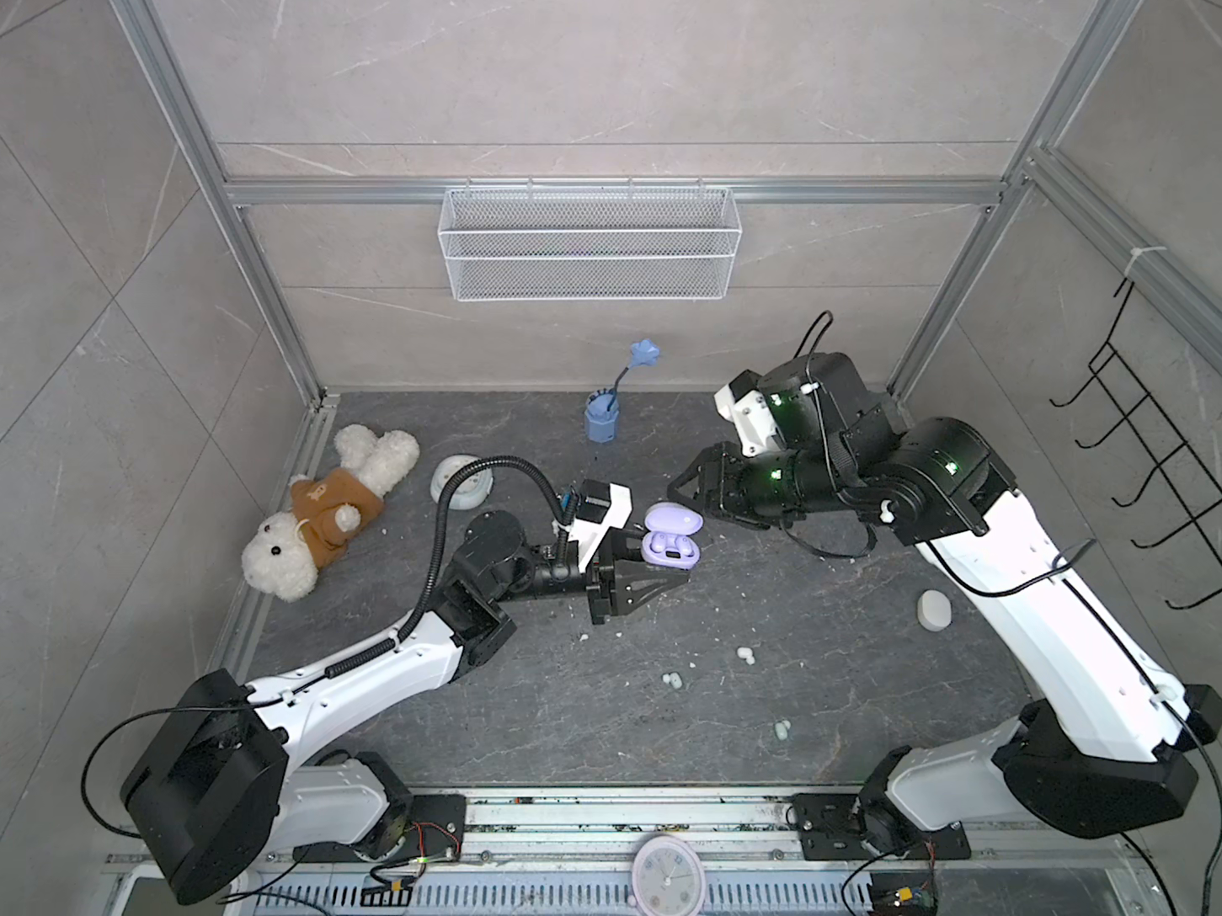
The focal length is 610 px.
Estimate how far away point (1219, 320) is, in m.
0.632
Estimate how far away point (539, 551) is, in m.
0.639
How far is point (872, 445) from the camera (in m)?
0.460
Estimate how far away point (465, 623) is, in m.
0.595
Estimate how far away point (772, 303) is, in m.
1.111
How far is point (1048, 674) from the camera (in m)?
0.419
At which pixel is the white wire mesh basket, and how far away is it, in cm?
(571, 252), 89.8 cm
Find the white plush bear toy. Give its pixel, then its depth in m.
(374, 463), 0.986 m
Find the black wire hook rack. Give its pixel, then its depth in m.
(1139, 418), 0.738 m
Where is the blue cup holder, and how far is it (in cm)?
(603, 406), 108.8 cm
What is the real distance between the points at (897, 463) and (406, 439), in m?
0.749
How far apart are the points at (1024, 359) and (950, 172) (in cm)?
30.8
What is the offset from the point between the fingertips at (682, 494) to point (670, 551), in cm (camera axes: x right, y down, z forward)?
-1.6, 5.5, -2.4
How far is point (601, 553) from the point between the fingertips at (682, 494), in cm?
10.7
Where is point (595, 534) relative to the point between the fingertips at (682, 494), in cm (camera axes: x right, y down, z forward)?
-9.3, 3.3, -5.9
